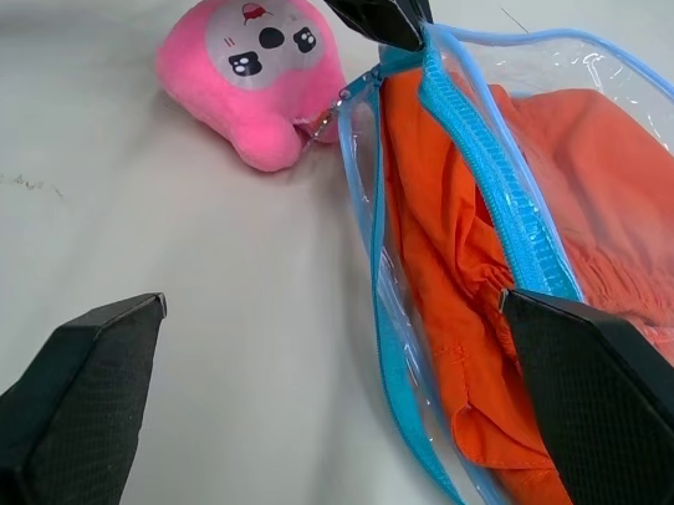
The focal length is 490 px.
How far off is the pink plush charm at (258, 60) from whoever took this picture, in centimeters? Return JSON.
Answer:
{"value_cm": 23.0}
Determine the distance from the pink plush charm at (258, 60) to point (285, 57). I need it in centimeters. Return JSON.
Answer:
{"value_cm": 1.3}
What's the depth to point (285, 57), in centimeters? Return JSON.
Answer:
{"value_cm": 23.4}
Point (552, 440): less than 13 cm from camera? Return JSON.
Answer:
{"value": true}
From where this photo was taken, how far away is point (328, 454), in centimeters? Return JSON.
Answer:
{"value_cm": 18.4}
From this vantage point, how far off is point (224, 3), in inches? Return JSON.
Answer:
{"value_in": 9.1}
